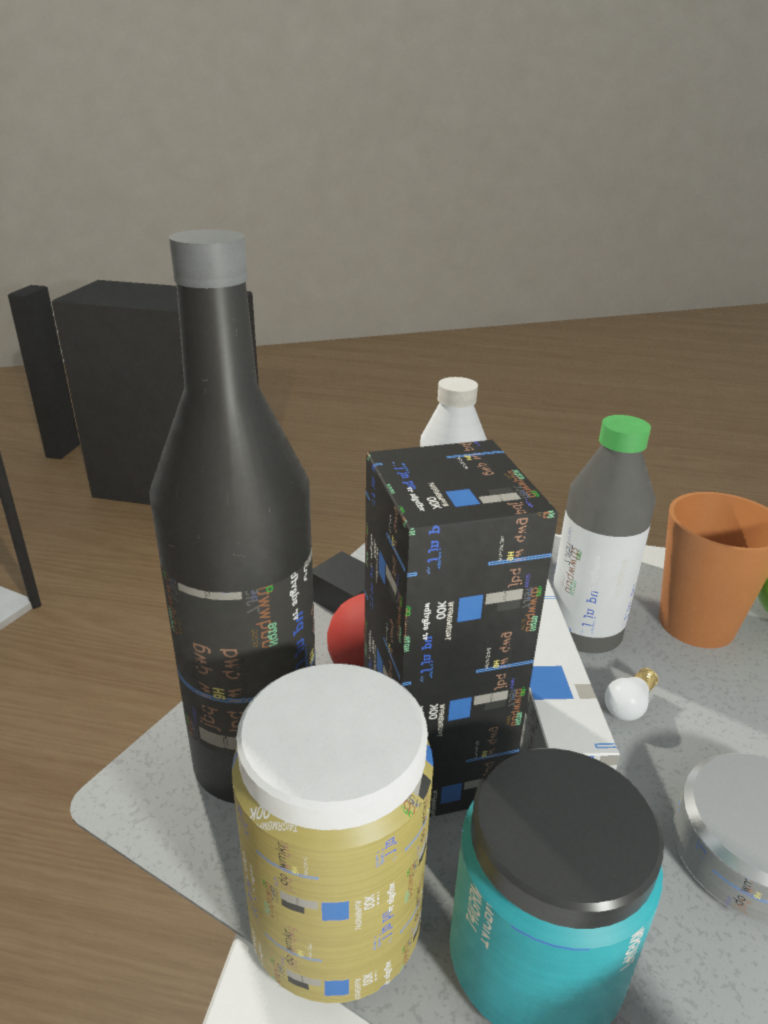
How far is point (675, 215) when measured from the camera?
3.404 meters

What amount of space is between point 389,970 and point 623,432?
32.4 centimetres

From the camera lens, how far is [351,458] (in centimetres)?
219.9

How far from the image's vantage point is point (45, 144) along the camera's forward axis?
249.1 cm

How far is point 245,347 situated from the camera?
0.317 meters

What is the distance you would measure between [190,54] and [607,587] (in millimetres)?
2672

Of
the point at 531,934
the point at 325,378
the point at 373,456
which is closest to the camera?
the point at 531,934

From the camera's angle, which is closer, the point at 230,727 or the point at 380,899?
the point at 380,899

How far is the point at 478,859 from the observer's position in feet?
0.978

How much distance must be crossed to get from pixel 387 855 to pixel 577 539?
0.910 ft

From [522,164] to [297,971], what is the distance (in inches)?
127.54

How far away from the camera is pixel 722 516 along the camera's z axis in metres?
0.558

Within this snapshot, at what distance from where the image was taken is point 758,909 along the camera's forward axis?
36.2 cm

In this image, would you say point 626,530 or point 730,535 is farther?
point 730,535

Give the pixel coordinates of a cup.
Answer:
(711, 570)

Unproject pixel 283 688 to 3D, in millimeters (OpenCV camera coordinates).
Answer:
(-43, 75, 315)

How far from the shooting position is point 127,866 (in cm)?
106.7

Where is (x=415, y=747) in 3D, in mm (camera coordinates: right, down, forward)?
(12, 92, 289)
